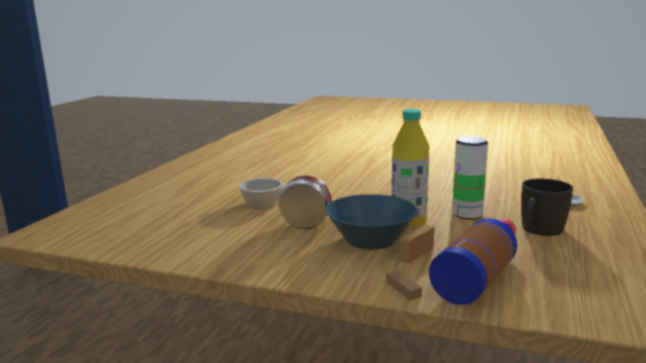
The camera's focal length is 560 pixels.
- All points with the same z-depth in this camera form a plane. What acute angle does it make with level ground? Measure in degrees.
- 72 deg.
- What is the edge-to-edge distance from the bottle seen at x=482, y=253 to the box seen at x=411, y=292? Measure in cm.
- 1.2 centimetres.
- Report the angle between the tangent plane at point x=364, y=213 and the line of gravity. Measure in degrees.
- 33 deg.
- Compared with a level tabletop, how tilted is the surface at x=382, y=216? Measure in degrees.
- 57 deg.
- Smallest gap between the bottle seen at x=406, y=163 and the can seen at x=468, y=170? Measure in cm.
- 4.8 centimetres.
